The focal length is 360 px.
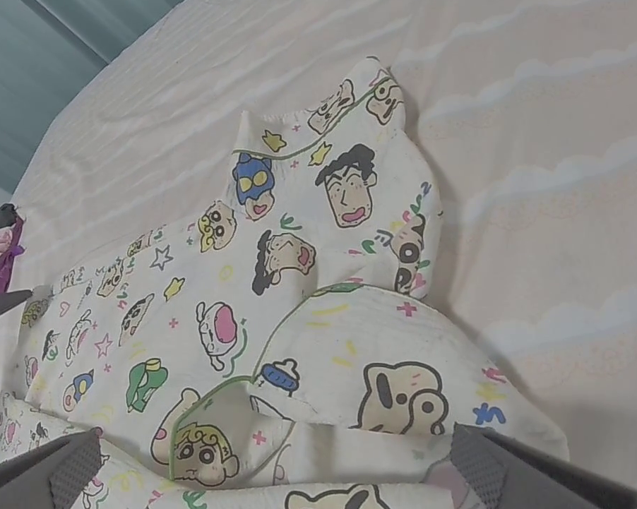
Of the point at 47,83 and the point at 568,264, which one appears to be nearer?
the point at 568,264

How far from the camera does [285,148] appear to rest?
0.301 m

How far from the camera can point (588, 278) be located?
0.149 m

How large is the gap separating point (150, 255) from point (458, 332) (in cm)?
29.6

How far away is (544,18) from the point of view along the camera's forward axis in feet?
0.737

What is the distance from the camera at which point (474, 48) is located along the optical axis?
0.245 meters

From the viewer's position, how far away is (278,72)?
14.78 inches

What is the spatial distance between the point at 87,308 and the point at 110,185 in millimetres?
223

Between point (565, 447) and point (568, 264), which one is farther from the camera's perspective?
point (568, 264)

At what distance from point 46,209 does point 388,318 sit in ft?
2.658

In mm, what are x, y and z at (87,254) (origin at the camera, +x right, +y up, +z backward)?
(-311, 0, -432)

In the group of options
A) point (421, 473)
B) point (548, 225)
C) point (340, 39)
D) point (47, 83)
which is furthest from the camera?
point (47, 83)

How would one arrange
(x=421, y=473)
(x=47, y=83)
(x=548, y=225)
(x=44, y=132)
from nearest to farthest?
(x=421, y=473) → (x=548, y=225) → (x=47, y=83) → (x=44, y=132)

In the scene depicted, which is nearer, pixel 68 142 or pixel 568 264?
pixel 568 264

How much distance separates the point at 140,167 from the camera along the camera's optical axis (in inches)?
18.15

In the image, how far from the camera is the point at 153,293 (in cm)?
31.1

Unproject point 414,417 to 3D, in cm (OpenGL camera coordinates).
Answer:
(4.0, -6.6, -14.0)

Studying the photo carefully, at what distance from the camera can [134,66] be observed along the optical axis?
0.860 m

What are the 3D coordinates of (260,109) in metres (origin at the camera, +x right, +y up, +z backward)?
(-0.057, 0.150, -0.358)

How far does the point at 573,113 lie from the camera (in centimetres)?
18.6

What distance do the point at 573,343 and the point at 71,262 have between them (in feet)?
1.831

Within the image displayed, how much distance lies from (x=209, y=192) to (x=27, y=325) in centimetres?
38.5

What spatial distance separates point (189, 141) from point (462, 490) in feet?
1.391
